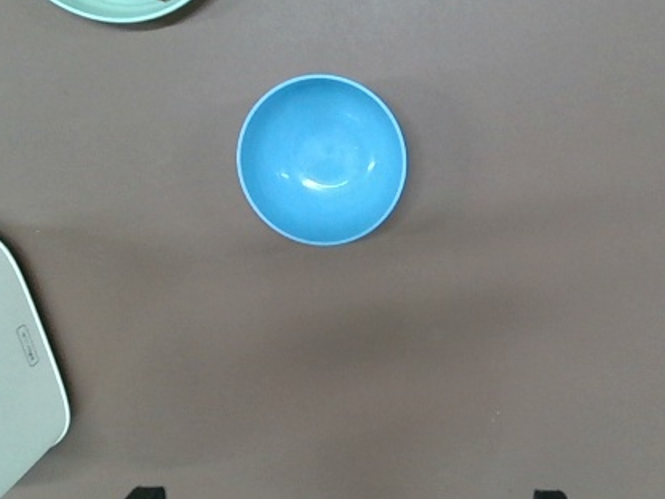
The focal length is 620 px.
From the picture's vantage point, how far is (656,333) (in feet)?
1.829

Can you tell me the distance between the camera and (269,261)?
57.4 centimetres

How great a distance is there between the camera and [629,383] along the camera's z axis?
22.56 inches

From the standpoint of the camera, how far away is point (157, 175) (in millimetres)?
562

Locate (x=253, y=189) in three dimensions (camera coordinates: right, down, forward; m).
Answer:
(-0.063, -0.048, 0.512)

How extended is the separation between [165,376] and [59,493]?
18.4 cm

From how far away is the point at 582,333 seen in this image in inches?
22.21

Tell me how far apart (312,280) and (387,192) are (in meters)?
0.120

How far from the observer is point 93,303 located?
1.968ft

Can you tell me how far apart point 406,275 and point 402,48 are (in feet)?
0.647

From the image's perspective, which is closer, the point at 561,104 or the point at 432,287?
the point at 561,104

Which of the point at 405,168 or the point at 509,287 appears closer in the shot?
the point at 405,168

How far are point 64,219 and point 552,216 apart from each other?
1.435 feet

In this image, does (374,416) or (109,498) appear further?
(109,498)

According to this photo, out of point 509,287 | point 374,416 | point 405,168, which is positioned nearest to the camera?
point 405,168

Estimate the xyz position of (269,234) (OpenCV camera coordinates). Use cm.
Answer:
(-5.5, -1.3, 56.7)

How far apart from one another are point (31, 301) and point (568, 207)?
49.4cm

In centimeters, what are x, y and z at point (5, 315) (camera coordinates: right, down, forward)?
(-27.7, 5.7, 55.3)

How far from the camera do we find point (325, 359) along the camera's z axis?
59.4 centimetres

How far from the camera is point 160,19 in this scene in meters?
0.528

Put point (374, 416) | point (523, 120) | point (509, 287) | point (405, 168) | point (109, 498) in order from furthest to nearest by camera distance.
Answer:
point (109, 498), point (374, 416), point (509, 287), point (523, 120), point (405, 168)

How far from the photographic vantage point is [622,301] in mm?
553

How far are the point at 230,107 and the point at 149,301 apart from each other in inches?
7.72
